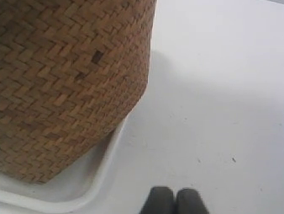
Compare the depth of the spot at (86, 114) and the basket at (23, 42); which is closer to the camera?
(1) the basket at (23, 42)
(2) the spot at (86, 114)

(1) the basket at (23, 42)

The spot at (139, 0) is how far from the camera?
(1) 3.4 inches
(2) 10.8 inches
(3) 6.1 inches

(2) 10.8 inches

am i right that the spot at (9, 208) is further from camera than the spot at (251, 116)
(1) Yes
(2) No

(2) No

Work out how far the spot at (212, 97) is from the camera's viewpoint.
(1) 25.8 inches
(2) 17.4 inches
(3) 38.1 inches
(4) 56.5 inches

(2) 17.4 inches

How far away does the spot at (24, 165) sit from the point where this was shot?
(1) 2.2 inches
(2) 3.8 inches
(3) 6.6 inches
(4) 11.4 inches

(4) 11.4 inches

